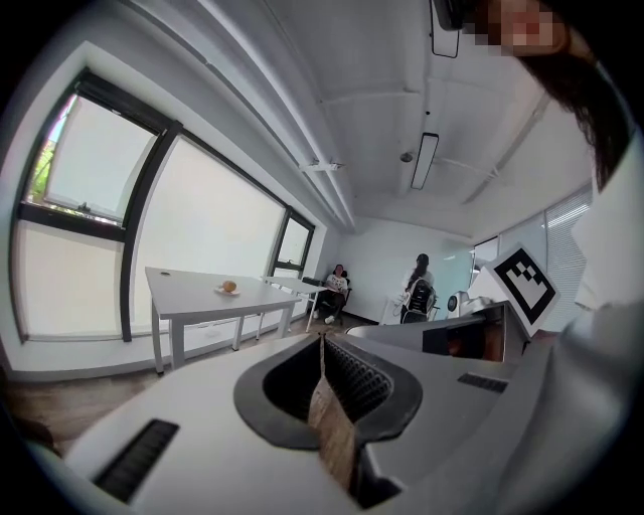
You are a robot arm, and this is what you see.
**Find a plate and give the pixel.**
(233, 293)

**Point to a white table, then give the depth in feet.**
(186, 295), 1.7 ft

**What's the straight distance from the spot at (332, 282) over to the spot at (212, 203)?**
Close to 8.0 ft.

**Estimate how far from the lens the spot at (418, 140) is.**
Roughly 5.4 ft.

